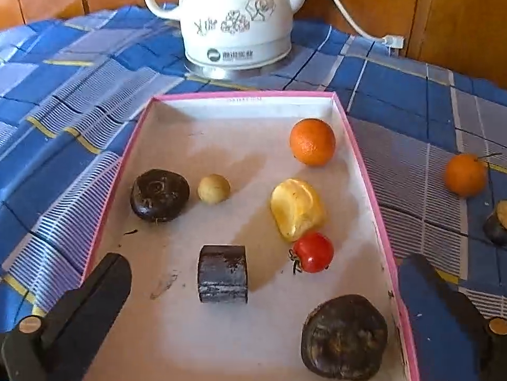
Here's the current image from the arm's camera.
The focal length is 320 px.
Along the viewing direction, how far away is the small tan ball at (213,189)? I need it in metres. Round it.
~0.24 metres
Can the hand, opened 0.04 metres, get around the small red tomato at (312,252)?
yes
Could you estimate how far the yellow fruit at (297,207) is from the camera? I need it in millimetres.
~216 millimetres
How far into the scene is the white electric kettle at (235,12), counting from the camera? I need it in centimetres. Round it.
~34 centimetres
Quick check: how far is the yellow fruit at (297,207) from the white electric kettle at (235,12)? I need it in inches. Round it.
~10 inches
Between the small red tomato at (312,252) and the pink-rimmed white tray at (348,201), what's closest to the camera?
the small red tomato
